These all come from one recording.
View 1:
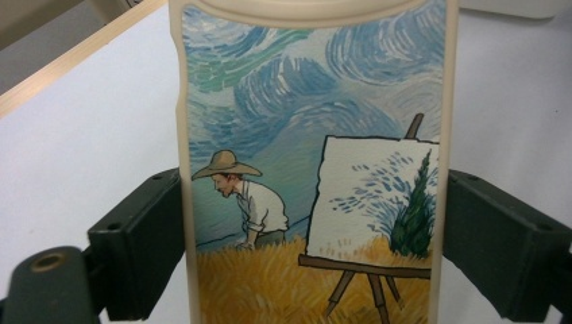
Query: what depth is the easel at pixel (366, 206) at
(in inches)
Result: roughly 3.0 inches
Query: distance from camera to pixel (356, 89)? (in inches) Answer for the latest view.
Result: roughly 2.8 inches
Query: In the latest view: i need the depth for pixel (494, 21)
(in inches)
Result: roughly 9.7 inches
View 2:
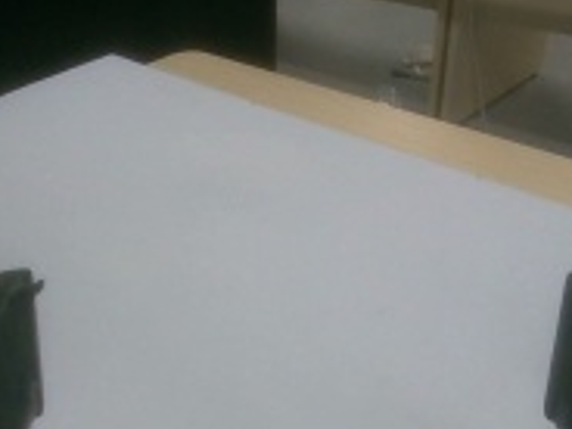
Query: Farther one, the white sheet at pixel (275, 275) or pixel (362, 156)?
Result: pixel (362, 156)
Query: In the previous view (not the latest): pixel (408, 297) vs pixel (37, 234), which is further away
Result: pixel (37, 234)
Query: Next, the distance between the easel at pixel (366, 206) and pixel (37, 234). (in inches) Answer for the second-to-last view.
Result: roughly 9.2 inches
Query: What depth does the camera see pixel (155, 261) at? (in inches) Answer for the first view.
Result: roughly 2.8 inches
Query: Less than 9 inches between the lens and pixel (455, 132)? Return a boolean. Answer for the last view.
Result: false
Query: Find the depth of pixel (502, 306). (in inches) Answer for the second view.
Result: roughly 13.6 inches
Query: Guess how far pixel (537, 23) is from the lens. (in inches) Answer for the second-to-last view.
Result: roughly 9.3 inches
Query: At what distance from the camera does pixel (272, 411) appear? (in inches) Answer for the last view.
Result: roughly 11.4 inches
